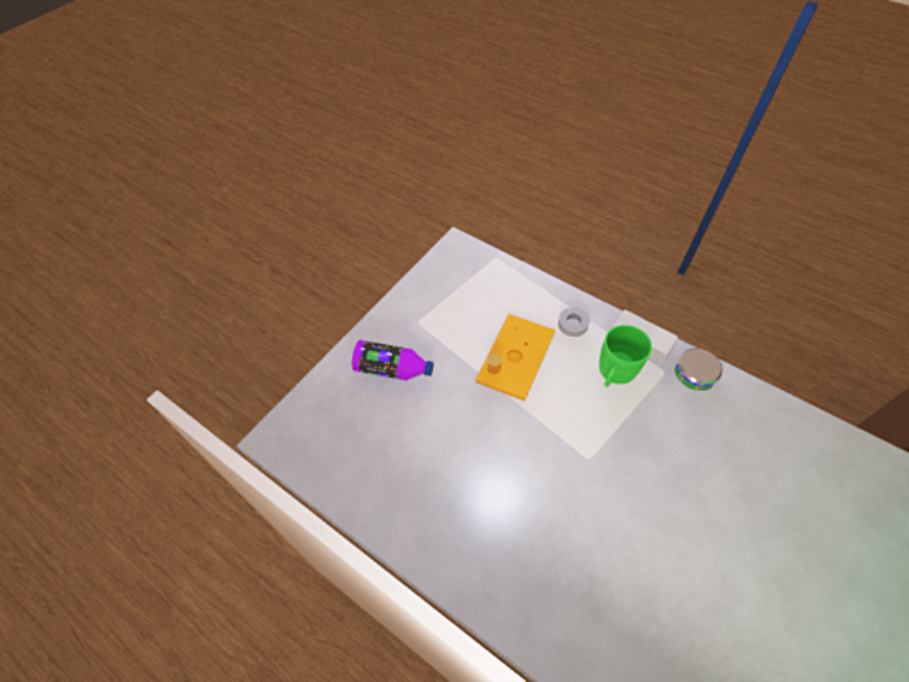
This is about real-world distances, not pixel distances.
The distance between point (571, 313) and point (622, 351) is 5 inches.
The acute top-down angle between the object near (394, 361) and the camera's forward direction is 76 degrees.
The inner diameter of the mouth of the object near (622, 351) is 3 inches.
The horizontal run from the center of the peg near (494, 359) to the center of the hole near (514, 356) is 2 inches.
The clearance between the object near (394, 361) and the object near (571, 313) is 11 inches.
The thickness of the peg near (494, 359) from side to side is 1 inch.
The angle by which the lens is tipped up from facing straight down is 34 degrees.
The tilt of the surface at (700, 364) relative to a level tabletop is 0 degrees.
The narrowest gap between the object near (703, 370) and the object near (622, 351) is 3 inches.
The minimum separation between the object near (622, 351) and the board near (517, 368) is 4 inches.
